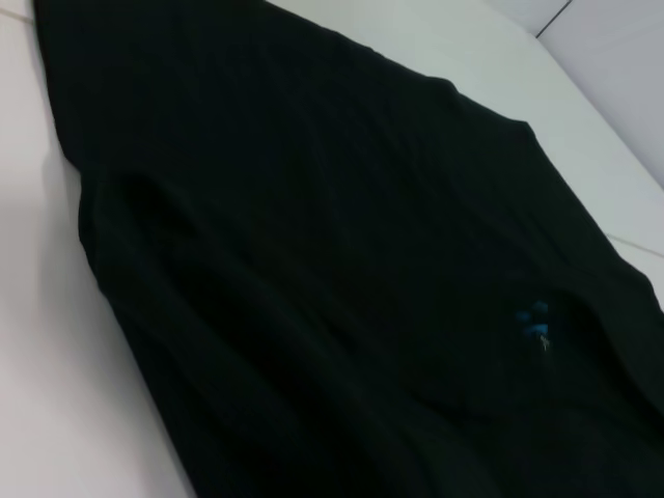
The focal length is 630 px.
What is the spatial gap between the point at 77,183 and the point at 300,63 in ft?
0.776

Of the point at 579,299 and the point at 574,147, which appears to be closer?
the point at 579,299

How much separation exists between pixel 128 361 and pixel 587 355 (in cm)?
31.2

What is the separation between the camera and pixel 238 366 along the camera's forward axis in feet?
0.718

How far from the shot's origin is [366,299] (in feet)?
1.011

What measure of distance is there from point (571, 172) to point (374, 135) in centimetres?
34.2

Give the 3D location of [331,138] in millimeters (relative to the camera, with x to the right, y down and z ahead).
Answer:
(4, -72, 395)

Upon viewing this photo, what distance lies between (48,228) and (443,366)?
18.6 cm

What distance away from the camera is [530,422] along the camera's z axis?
1.045ft

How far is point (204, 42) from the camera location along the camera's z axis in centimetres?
37.8

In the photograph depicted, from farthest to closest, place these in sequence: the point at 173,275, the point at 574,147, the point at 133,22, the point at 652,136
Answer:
the point at 652,136
the point at 574,147
the point at 133,22
the point at 173,275

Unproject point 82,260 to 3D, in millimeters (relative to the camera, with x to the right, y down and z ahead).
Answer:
(-85, 3, 223)

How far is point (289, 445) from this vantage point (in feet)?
0.695

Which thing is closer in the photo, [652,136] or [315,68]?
[315,68]

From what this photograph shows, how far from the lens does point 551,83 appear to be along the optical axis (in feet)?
3.094

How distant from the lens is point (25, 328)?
0.639 feet

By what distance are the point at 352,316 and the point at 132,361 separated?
11.1cm

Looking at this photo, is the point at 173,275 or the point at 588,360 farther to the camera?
the point at 588,360

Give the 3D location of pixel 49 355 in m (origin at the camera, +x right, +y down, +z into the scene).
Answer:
(-0.084, 0.031, 0.194)

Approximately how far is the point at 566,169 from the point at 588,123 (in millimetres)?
272

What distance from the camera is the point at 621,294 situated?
0.514m

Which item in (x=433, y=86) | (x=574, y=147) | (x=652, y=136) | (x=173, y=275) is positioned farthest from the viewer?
(x=652, y=136)

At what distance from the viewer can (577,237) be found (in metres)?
0.541
